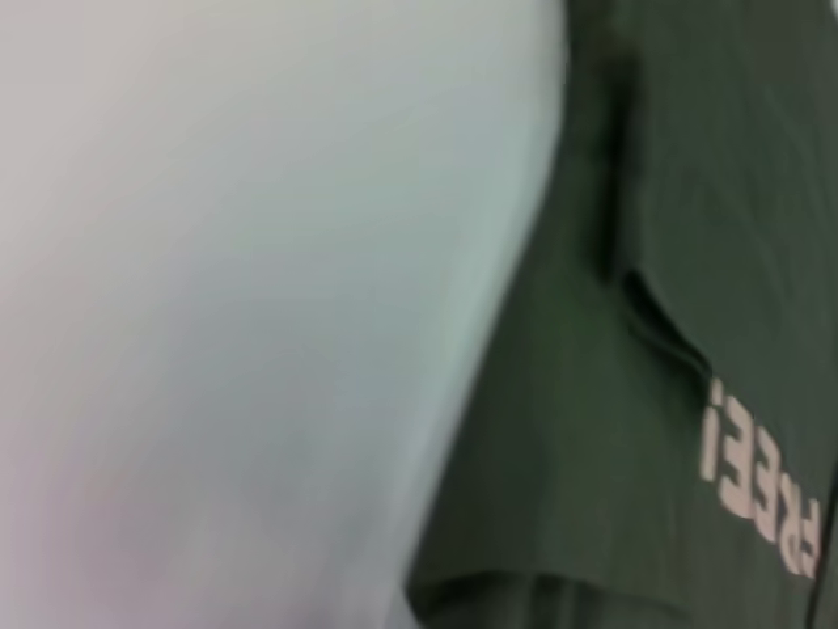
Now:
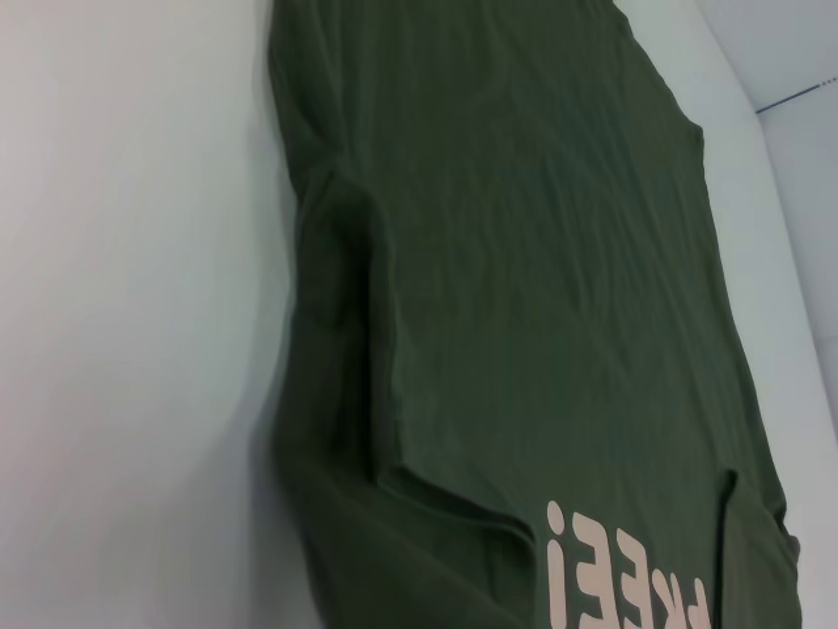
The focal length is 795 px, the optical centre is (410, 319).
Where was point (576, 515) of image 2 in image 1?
[733, 399]
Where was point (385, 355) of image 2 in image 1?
[635, 183]
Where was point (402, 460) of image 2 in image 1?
[639, 264]
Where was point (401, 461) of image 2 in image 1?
[638, 265]
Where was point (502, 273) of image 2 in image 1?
[706, 171]
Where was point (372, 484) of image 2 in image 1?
[605, 287]
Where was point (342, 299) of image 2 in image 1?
[600, 136]
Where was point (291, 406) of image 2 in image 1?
[552, 209]
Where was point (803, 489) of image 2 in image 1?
out of view
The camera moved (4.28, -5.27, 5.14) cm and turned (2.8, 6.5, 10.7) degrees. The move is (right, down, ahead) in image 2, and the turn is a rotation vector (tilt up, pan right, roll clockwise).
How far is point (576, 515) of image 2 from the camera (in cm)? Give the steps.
Same point in image 1: (733, 399)
Lens distortion: small
Without the rotation = (733, 399) rotated by (-2.8, -6.5, -10.7) degrees = (646, 383)
Parallax in y = 383 - 515 = -132 px
Pixels from centre = 383 - 319 = 64 px
Depth = (focal length * move down - pixels from centre * move ahead) / parallax = (795 * (-5.27) - 64 * 5.14) / (-132) = (-4189.65 - 328.96) / (-132) = -4518.61 / (-132) = 34.2 cm
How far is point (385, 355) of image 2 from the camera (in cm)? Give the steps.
Same point in image 1: (635, 183)
Lens distortion: small
Without the rotation = (635, 183) rotated by (-2.8, -6.5, -10.7) degrees = (515, 195)
Parallax in y = 195 - 355 = -160 px
Pixels from centre = 195 - 319 = -124 px
Depth = (focal length * move down - pixels from centre * move ahead) / parallax = (795 * (-5.27) - (-124) * 5.14) / (-160) = (-4189.65 - (-637.36)) / (-160) = -3552.29 / (-160) = 22.2 cm
